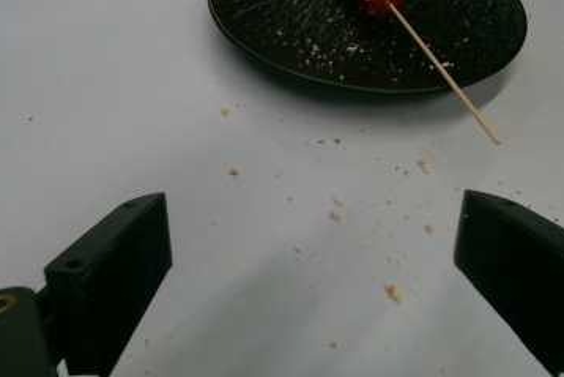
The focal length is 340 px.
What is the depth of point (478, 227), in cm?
8.7
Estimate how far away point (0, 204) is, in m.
0.158
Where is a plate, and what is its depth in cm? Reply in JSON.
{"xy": [322, 52], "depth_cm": 20.6}
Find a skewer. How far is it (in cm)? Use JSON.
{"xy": [460, 93], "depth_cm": 16.9}
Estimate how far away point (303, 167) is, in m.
0.174
